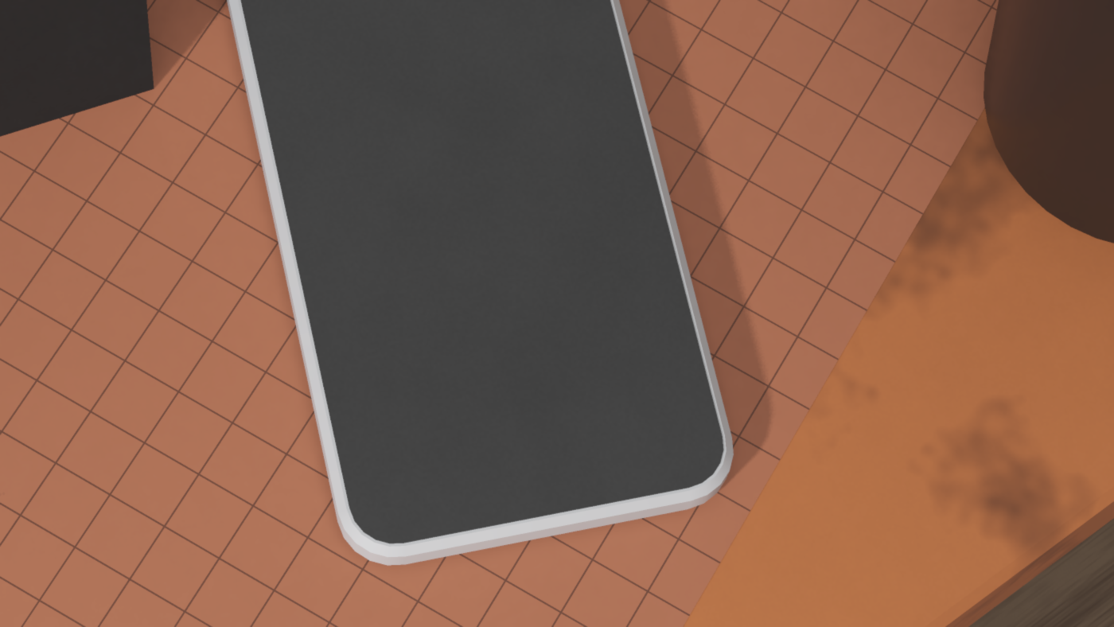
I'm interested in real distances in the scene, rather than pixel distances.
Now find how far the spot at [607, 433] is from the spot at [492, 581]. Tell me briefly.
=> Close to 34 mm.
Distance of the spot at [607, 433] from the lens? Tell me briefly.
=> Somewhere near 584 mm.
i need the depth for the spot at [1033, 108]
Tell me briefly.
=> 585 mm from the camera.
How far is it from the spot at [1033, 108] over to the spot at [608, 247]? Tell me briefly.
=> About 81 mm.
